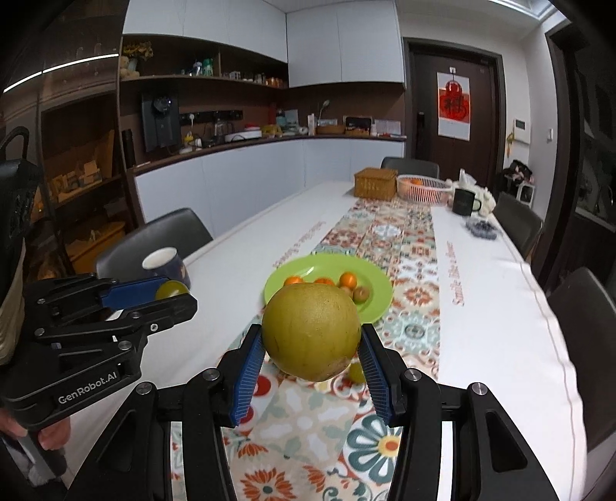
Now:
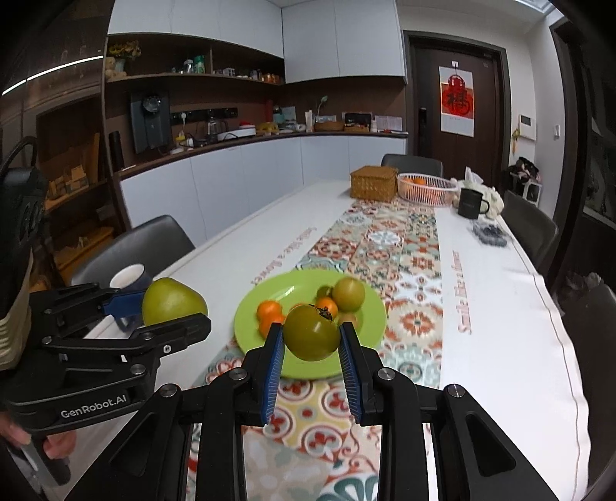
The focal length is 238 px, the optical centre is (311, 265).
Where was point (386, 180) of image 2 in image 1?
[387, 180]
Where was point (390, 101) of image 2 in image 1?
[389, 105]
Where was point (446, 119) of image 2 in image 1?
[443, 123]
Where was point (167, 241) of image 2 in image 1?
[188, 232]
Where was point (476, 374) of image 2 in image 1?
[470, 335]
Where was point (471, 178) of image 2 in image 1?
[465, 179]
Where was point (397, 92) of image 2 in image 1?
[396, 97]
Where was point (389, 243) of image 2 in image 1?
[391, 235]
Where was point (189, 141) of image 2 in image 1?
[197, 141]
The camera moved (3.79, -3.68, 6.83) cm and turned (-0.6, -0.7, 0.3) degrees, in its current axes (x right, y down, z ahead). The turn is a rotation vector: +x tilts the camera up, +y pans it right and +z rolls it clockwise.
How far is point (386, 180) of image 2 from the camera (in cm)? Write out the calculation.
In image 1: (387, 180)
Lens distortion: too large to triangulate
Depth: about 77.7 cm
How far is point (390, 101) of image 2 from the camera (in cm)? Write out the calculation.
In image 1: (389, 105)
Lens distortion: too large to triangulate
Depth: about 161.6 cm
